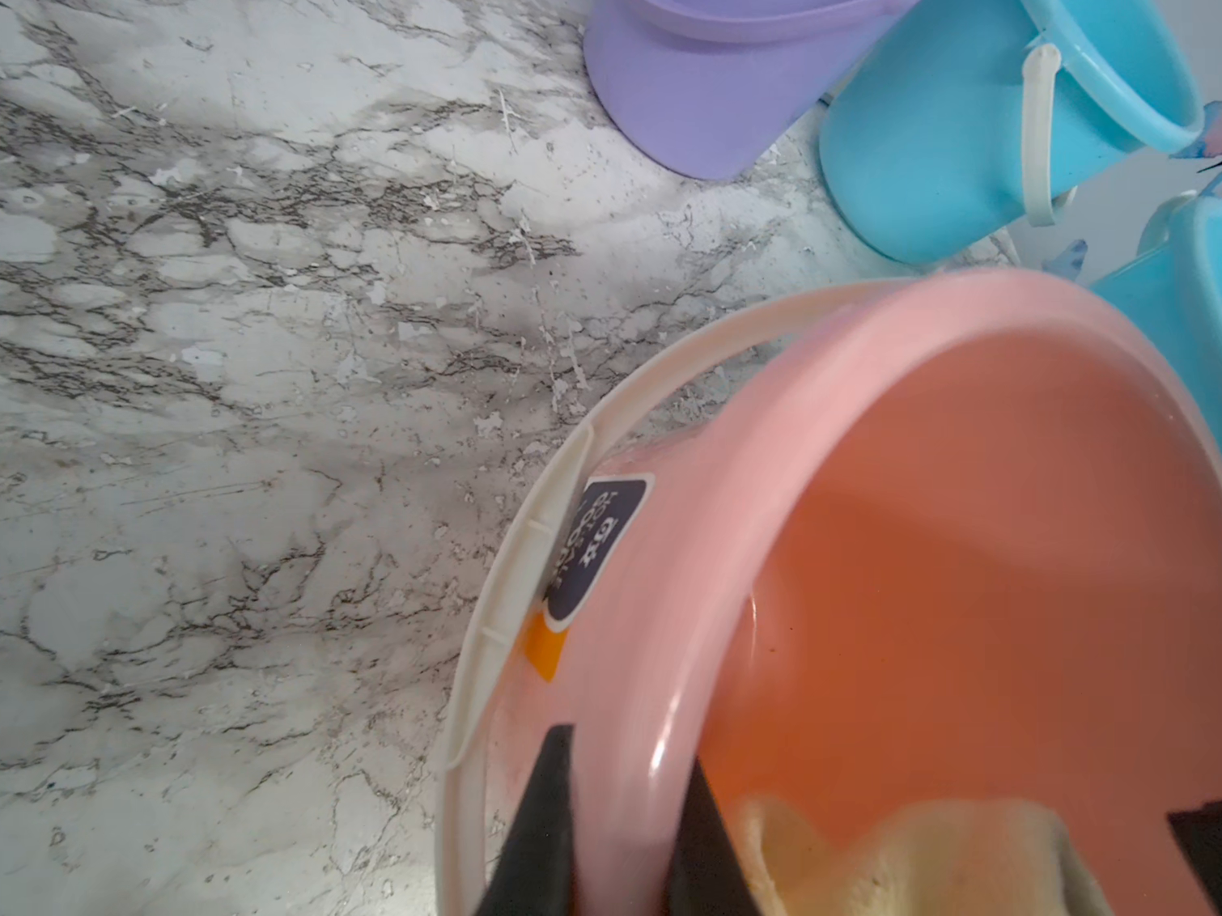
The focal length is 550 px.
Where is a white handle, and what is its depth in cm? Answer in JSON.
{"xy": [1041, 64], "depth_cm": 31.5}
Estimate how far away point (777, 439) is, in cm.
7.6
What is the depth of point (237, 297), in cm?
25.1
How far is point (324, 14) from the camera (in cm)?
31.5
